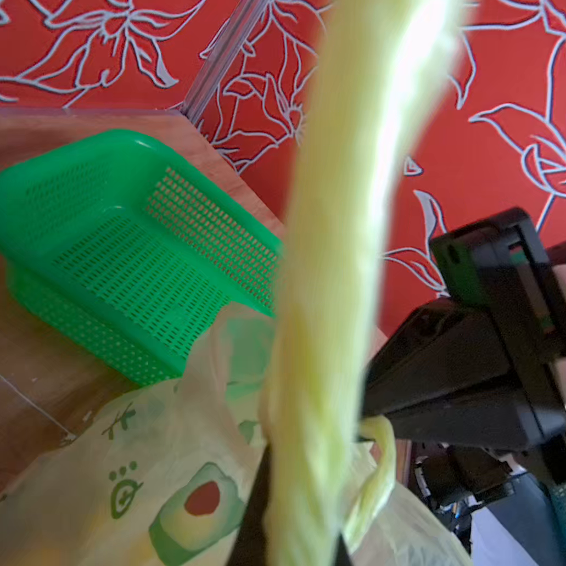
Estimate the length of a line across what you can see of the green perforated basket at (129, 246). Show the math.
Physical size ~ 24.4 cm
Edges: (60, 331), (195, 169)
Apparent size = sqrt((195 - 60)**2 + (331 - 169)**2) = 211 px
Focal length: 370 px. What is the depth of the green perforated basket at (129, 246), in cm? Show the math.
Distance = focal length * physical size / apparent size = 370 * 24.4 / 211 = 42.8 cm
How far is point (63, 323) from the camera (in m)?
0.33
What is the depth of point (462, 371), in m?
0.14
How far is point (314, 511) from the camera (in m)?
0.07
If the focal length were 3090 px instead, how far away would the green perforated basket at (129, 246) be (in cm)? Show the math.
Distance = focal length * physical size / apparent size = 3090 * 24.4 / 211 = 357.3 cm
